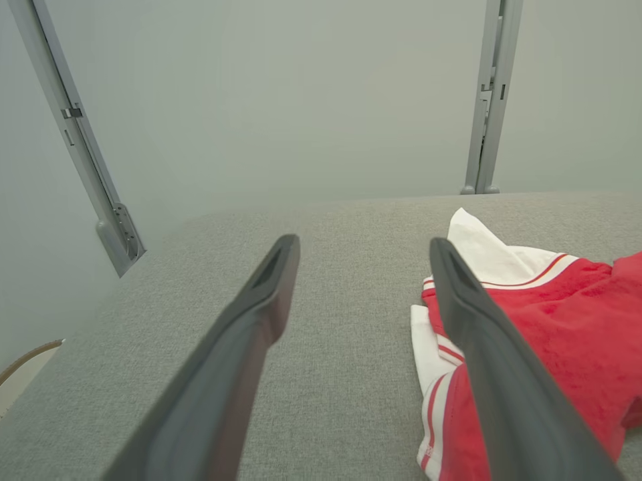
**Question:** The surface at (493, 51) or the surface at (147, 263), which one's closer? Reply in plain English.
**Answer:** The surface at (147, 263) is nearer the lens.

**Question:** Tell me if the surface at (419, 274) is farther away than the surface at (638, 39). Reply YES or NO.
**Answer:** NO

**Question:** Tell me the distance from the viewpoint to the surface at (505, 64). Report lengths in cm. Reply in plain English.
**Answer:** Estimated at 69.7cm.

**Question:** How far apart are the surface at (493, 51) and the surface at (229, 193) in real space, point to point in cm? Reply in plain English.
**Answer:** My estimate is 74.5cm.

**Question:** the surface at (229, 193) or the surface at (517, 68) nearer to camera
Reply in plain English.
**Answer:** The surface at (517, 68) is in front.

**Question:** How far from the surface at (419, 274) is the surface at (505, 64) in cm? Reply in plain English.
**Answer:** Best guess: 65.3cm.

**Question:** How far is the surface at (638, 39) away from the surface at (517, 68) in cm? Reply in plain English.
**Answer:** They're about 28.3cm apart.

